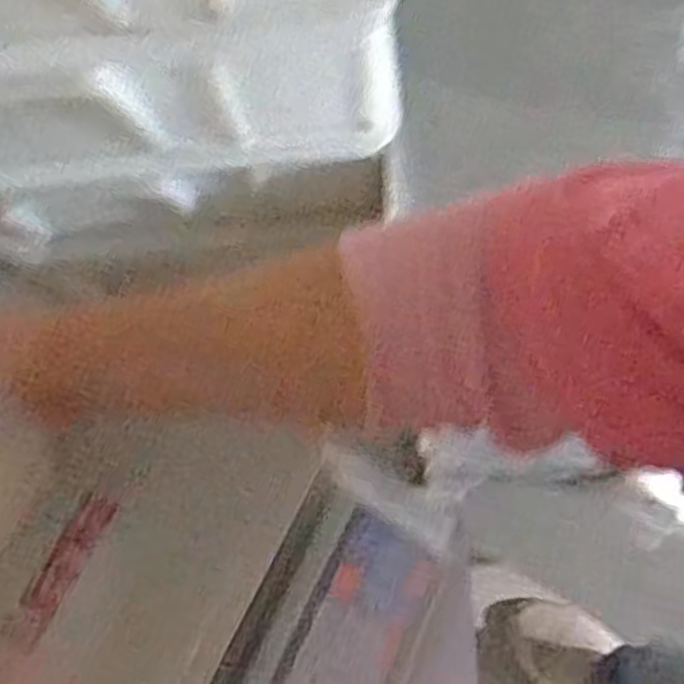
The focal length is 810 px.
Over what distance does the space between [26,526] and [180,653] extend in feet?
0.32

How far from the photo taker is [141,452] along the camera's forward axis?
0.44 metres

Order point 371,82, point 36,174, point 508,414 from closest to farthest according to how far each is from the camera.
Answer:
point 508,414 < point 371,82 < point 36,174

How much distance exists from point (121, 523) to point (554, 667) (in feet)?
3.08

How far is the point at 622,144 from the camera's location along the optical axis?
638mm

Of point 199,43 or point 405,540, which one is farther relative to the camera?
point 405,540

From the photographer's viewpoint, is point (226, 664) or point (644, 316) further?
point (226, 664)

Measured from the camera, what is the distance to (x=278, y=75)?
1.468 ft

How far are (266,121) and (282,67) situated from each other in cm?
5.1

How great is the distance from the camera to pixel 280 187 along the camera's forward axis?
60.6 cm

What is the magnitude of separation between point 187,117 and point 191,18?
0.279ft

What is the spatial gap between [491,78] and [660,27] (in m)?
0.18

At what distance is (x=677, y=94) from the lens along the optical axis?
0.62 meters

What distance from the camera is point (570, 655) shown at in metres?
1.19

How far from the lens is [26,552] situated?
1.383ft

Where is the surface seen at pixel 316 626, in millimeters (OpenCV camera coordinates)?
(-12, 145, 448)

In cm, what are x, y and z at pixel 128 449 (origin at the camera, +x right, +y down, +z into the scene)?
(-10.8, 5.3, 43.6)

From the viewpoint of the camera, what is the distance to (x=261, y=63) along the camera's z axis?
43.6cm

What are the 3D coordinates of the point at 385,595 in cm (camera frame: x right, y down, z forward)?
(2.5, 13.7, 46.8)

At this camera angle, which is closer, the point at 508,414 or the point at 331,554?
the point at 508,414

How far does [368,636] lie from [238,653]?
2.95 inches

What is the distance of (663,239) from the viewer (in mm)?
250

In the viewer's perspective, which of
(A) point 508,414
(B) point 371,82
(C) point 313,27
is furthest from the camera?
(B) point 371,82
